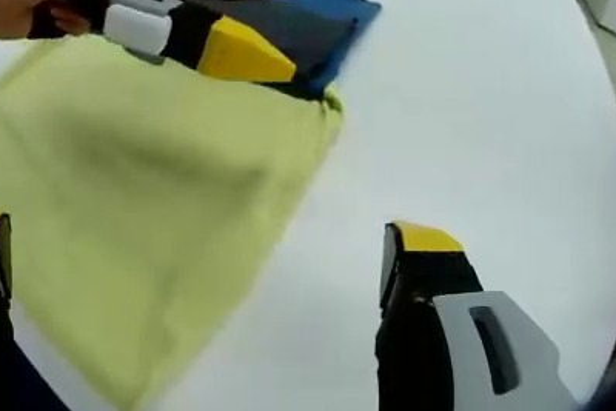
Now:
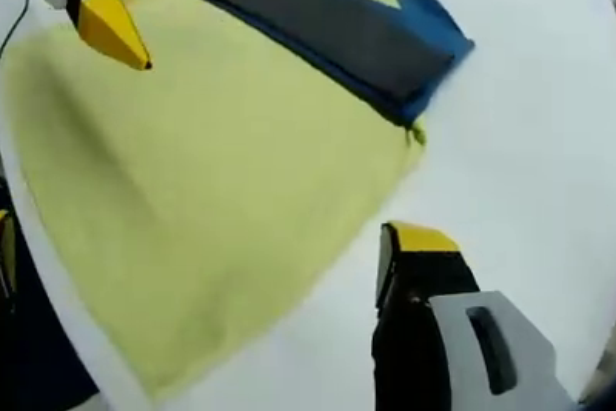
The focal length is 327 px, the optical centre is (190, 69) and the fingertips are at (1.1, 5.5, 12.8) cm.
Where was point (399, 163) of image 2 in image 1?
[318, 136]
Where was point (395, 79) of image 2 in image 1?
[297, 59]
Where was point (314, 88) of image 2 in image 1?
[218, 88]
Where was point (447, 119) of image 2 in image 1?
[361, 82]
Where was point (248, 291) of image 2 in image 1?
[192, 291]
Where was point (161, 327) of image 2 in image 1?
[116, 341]
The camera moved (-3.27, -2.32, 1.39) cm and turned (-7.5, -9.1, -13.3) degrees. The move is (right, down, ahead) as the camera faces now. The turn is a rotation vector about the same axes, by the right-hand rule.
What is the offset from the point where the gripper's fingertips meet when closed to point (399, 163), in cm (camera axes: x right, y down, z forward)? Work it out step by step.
In image 1: (318, 136)
Lens distortion: too large to triangulate
Depth by eye ≈ 18.3 cm
Right of the camera ≈ 14.2 cm
Down from the camera ≈ 6.4 cm
From the fingertips = (right, down, depth) − fingertips = (14.2, 6.4, 18.3) − (1.1, 5.5, 12.8) = (13.1, 0.9, 5.5) cm
Between the fingers? no
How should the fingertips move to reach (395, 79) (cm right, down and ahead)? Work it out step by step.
In image 1: (297, 59)
Lens distortion: too large to triangulate
Depth by eye ≈ 22.3 cm
Right of the camera ≈ 16.2 cm
Down from the camera ≈ 0.8 cm
From the fingertips = (right, down, depth) − fingertips = (16.2, 0.8, 22.3) − (1.1, 5.5, 12.8) = (15.1, -4.7, 9.5) cm
Between the fingers? no
